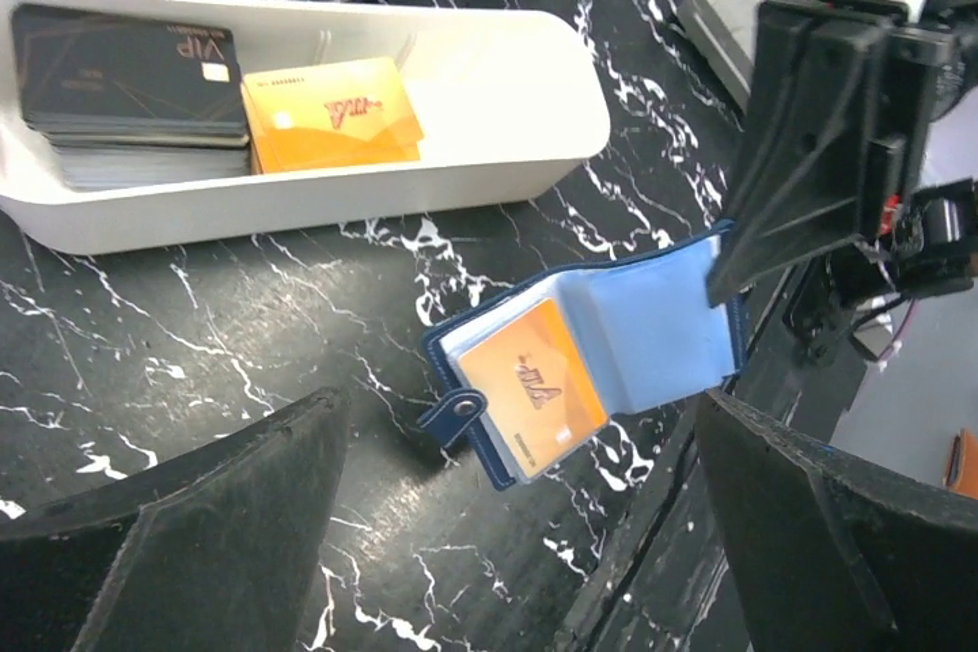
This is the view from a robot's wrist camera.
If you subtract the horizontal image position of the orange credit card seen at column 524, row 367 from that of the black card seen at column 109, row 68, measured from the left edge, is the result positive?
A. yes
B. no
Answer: B. no
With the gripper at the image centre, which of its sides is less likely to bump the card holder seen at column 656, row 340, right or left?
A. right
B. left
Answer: B. left
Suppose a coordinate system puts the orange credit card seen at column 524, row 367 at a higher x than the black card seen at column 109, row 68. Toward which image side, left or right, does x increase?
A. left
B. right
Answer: B. right
